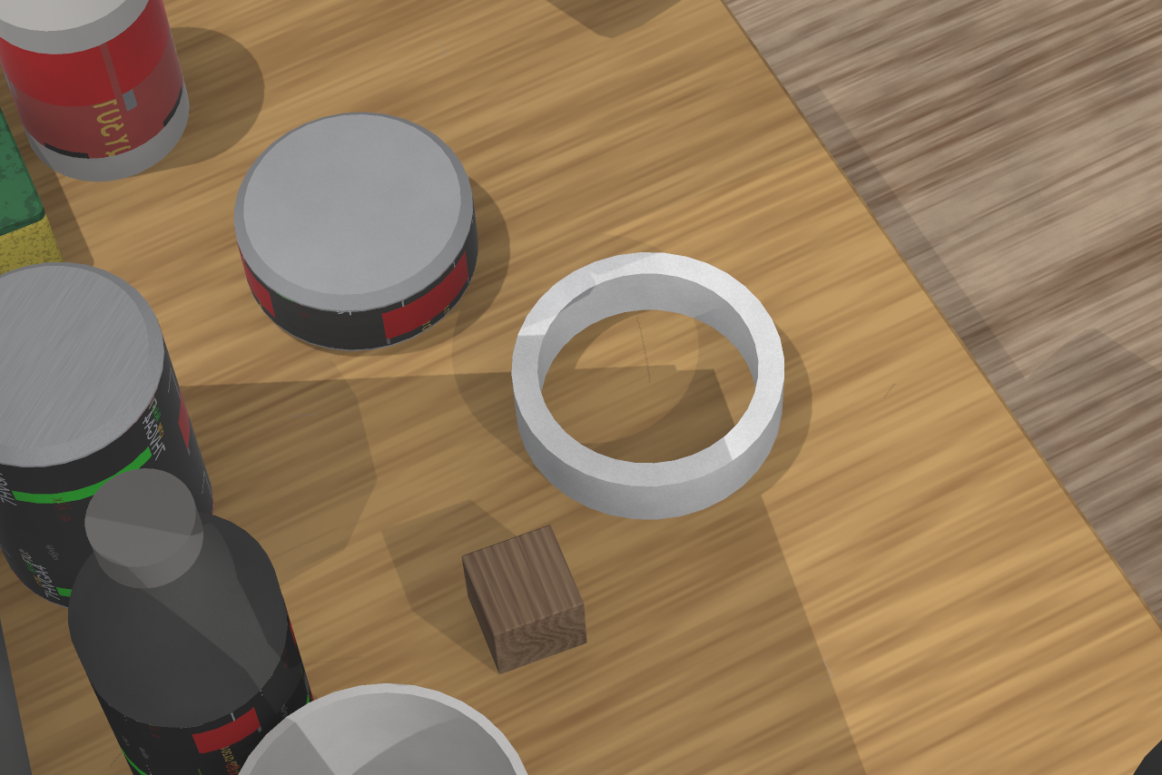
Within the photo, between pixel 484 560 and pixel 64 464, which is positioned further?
pixel 484 560

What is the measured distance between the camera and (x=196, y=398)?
947 millimetres

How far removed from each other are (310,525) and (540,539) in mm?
90

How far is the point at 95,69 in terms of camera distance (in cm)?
94.0

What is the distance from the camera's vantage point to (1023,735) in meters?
0.872

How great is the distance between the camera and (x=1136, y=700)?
0.877 meters

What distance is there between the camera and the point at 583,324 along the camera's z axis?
953 mm

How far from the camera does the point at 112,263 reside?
38.48 inches

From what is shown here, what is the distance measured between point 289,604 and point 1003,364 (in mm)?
1107

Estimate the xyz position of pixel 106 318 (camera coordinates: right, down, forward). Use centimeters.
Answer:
(-14.8, -2.2, 83.5)

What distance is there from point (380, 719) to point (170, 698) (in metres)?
0.080

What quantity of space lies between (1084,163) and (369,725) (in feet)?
4.306

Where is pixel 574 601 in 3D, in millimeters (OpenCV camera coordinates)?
(-2, 69, 867)

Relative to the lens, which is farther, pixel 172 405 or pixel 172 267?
pixel 172 267

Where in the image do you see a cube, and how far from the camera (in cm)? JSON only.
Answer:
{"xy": [525, 599], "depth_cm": 86.8}

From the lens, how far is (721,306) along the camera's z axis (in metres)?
0.938

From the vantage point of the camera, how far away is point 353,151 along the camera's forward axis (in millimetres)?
956

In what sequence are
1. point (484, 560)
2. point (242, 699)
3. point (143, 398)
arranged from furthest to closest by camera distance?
point (484, 560)
point (143, 398)
point (242, 699)
